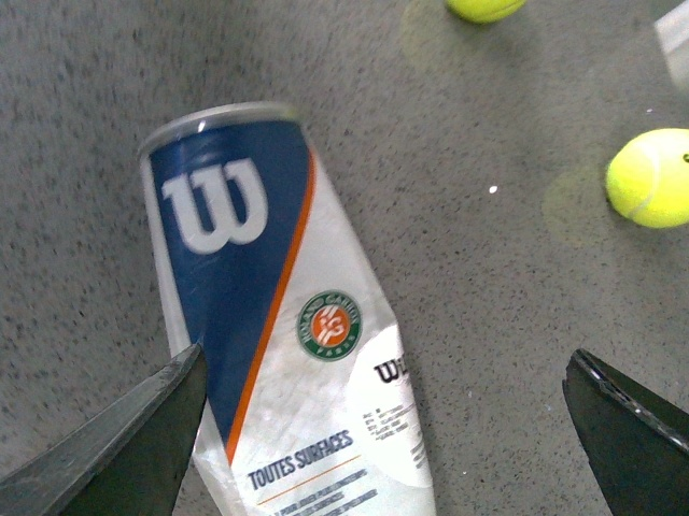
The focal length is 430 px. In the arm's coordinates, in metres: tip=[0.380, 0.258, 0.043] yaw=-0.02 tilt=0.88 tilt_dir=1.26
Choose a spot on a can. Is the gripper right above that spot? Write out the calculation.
Can: at (309, 430)
Spot straight below the gripper: (308, 372)
Error right in the picture ≈ 0.001 m
Error up in the picture ≈ -0.020 m
Picture right, in the arm's axes = (cos(yaw), sin(yaw)) = (cos(-0.02), sin(-0.02)) = (1.000, -0.020)
Picture up, in the arm's axes = (-sin(yaw), cos(yaw)) = (0.020, 1.000)
Move = error right × picture right + error up × picture up = 0.001 × (1.000, -0.020) + (-0.020) × (0.020, 1.000) = (0.001, -0.020) m
Target = tip + move = (0.380, 0.258) + (0.001, -0.020) = (0.381, 0.238) m
Distance to move = √(0.001² + (-0.020)²) = 0.02002 m
Lined up (within 0.02 m)? 0.02002 ≥ 0.02, so no
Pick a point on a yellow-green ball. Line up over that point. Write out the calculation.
Yellow-green ball: at (647, 180)
Spot straight below the gripper: (308, 372)
Error right in the picture ≈ 0.233 m
Error up in the picture ≈ 0.134 m
Picture right, in the arm's axes = (cos(yaw), sin(yaw)) = (cos(-0.02), sin(-0.02)) = (1.000, -0.020)
Picture up, in the arm's axes = (-sin(yaw), cos(yaw)) = (0.020, 1.000)
Move = error right × picture right + error up × picture up = 0.233 × (1.000, -0.020) + 0.134 × (0.020, 1.000) = (0.236, 0.129) m
Target = tip + move = (0.380, 0.258) + (0.236, 0.129) = (0.616, 0.387) m
Distance to move = √(0.236² + 0.129²) = 0.269 m
Lined up before moving (within 0.02 m)? 0.269 ≥ 0.02, so no
